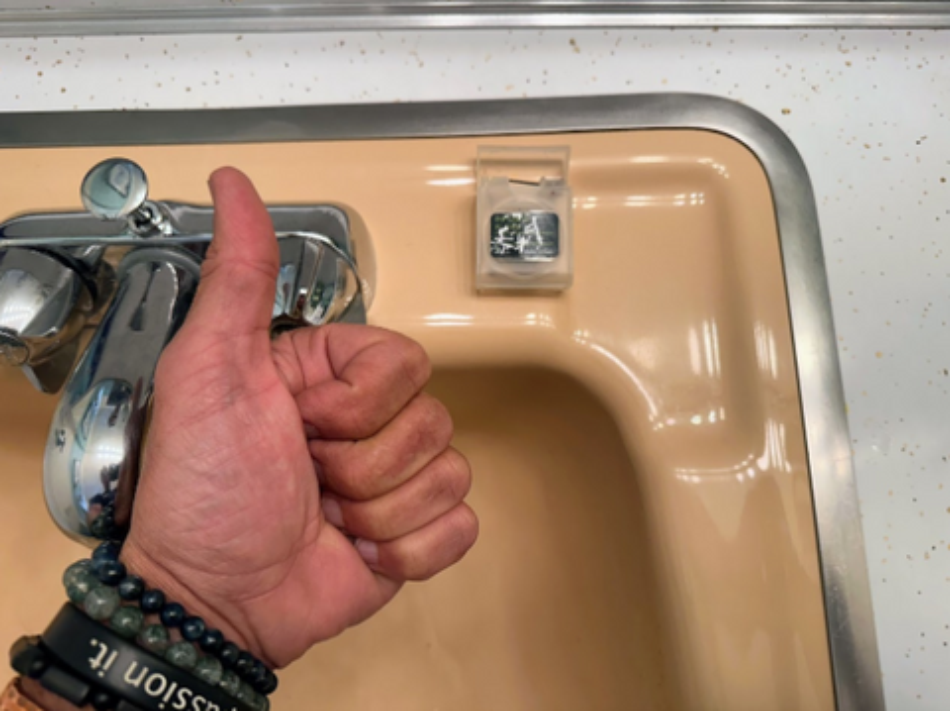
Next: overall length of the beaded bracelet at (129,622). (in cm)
Along its longest axis, the beaded bracelet at (129,622) measures 7.8 cm.
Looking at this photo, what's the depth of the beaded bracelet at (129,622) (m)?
Looking through the camera, the beaded bracelet at (129,622) is about 0.288 m away.
